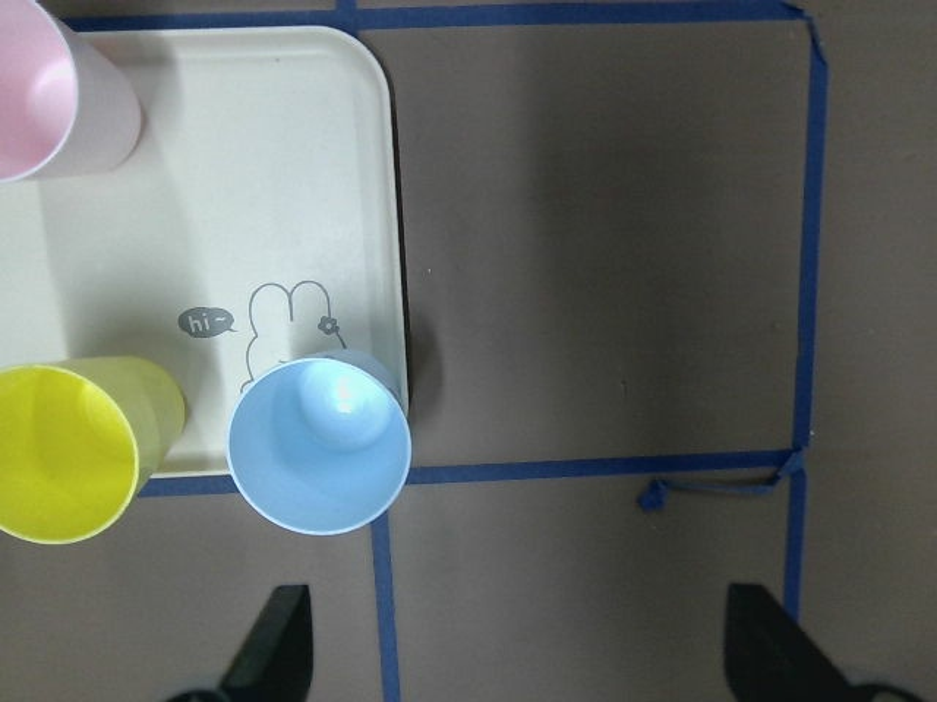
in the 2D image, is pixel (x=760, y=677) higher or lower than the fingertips lower
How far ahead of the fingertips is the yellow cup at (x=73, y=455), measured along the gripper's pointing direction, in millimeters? 170 mm
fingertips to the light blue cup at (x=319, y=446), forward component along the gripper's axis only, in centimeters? 19.7 cm
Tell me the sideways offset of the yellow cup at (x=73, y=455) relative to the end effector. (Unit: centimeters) 20.9 cm to the left
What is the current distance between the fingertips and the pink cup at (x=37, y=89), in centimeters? 33.1 cm
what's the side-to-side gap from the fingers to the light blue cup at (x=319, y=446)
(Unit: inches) 3.7 in to the left
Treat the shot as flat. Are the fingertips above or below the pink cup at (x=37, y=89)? below
